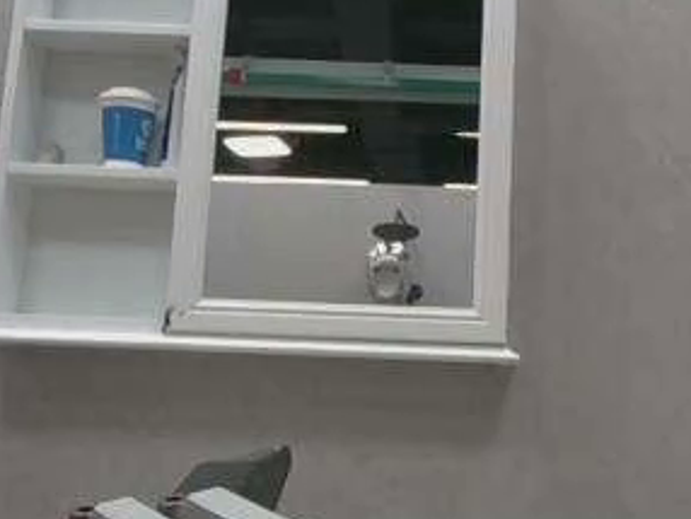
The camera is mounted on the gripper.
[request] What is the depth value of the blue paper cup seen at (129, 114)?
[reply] 133.9cm
